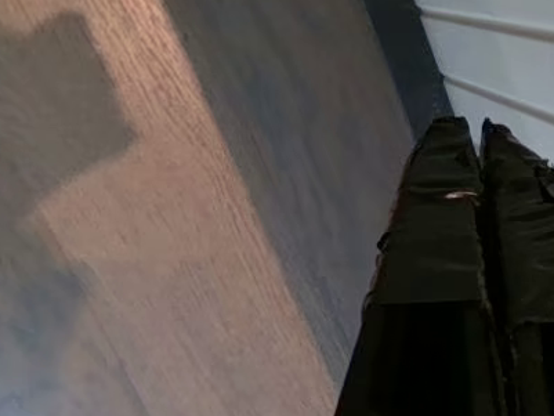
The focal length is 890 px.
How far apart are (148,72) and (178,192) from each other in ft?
0.237

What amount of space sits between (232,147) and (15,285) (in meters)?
0.147

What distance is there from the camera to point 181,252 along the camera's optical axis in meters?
0.546

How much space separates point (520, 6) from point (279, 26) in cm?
34.9

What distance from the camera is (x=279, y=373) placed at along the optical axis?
57.5cm

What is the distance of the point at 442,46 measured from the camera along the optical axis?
0.251 metres

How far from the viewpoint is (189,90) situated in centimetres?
52.3

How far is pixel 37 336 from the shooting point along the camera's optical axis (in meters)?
0.544

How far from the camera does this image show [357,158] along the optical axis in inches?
21.58

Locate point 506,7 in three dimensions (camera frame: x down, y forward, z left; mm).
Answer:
(-44, 190, -50)

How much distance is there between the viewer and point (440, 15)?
24.2 centimetres

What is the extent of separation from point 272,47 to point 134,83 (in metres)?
0.081

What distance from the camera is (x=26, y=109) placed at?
0.512 m

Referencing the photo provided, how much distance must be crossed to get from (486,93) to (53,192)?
0.346 metres

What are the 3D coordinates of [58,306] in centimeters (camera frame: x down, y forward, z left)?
(5.7, 54.2, 12.6)

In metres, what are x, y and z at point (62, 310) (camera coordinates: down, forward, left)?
(0.060, 0.542, 0.123)

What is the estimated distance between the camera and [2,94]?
50.8 cm

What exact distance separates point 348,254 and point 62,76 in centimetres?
20.0
